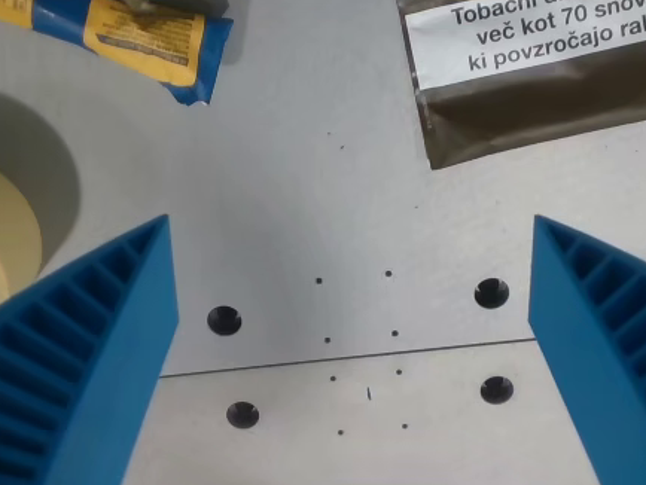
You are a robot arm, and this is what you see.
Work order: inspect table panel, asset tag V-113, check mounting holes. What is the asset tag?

The asset tag is V-113.

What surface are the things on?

They are on a smooth grey surface with a seam and several drilled holes.

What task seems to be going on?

An open blue gripper seems to be positioned over a table to pick up items such as the packets.

Is the grey table at (323, 156) less than 12 inches out from the lens?

no

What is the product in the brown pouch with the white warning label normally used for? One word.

Smoking

depth check: the spot at (618, 24) vs the spot at (88, 319), which is farther

the spot at (618, 24)

